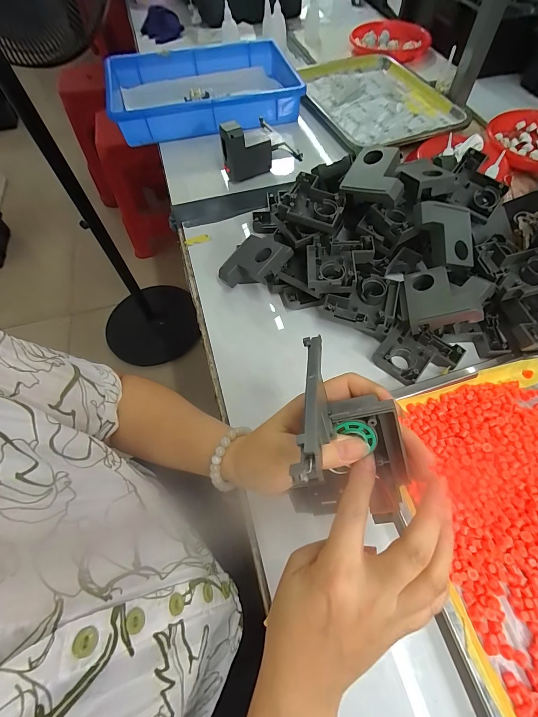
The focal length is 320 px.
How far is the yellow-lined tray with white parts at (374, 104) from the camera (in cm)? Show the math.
Endpoints: (298, 70), (469, 122)
Actual span ≈ 37.8 cm
Span in the image = sqrt((469 - 298)^2 + (122 - 70)^2) = 179 px
Depth = focal length * actual span / span in the image = 320 * 37.8 / 179 = 67.6 cm
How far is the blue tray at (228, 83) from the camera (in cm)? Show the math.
Endpoints: (106, 105), (304, 82)
Actual span ≈ 41.4 cm
Span in the image = sqrt((304 - 106)^2 + (105 - 82)^2) = 199 px
Depth = focal length * actual span / span in the image = 320 * 41.4 / 199 = 66.6 cm
